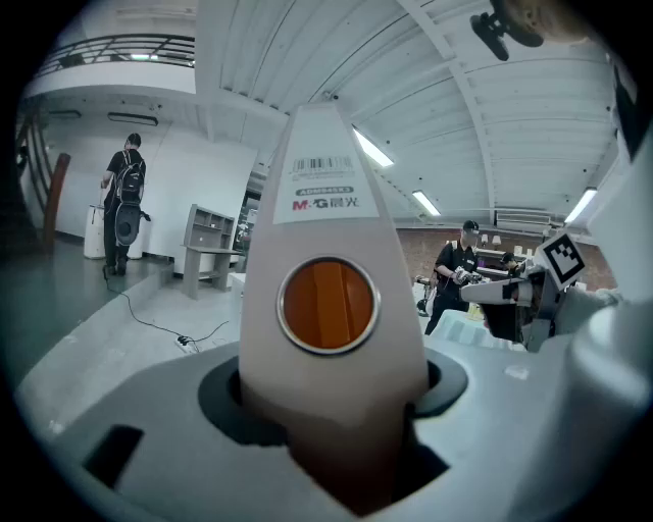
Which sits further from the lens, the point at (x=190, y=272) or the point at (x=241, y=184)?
point at (x=241, y=184)
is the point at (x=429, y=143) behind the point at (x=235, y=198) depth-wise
nope
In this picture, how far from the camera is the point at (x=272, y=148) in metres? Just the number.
2.64
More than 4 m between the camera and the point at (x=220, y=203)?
nope
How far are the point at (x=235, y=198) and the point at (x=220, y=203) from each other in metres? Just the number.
0.30
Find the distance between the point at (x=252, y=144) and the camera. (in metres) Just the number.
2.50
